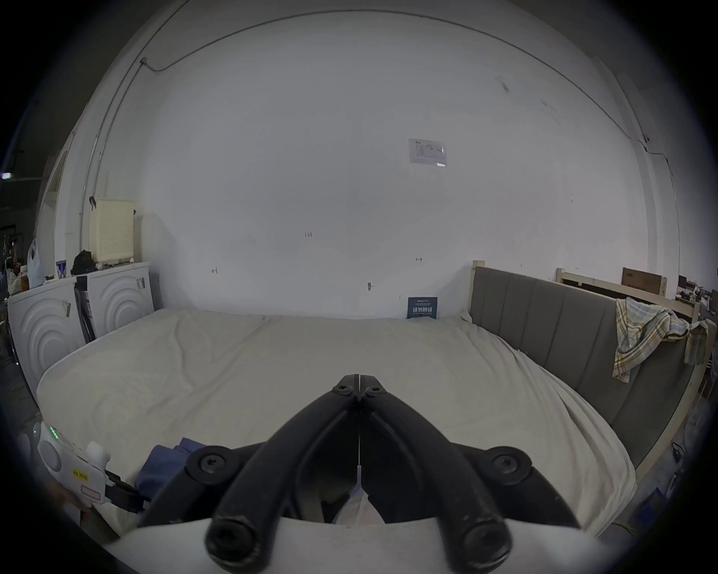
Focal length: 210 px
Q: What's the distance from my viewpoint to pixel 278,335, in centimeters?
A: Around 88 cm.
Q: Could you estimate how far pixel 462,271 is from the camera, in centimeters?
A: Depth: 116 cm.
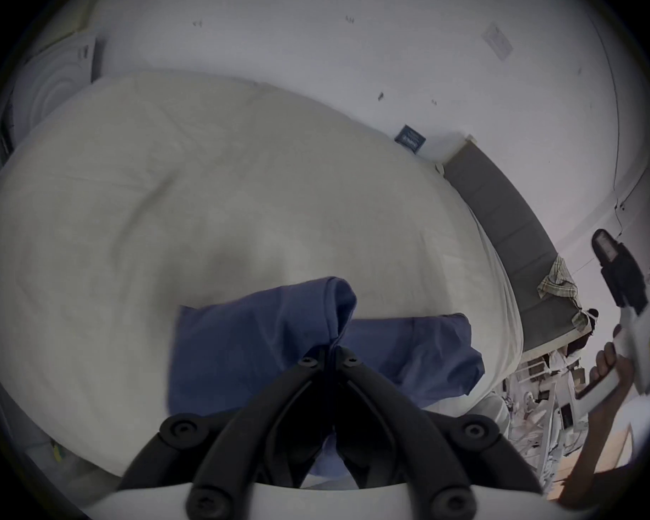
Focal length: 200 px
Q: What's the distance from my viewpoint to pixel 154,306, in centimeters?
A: Around 16 cm.
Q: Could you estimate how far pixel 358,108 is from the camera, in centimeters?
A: Depth: 84 cm.
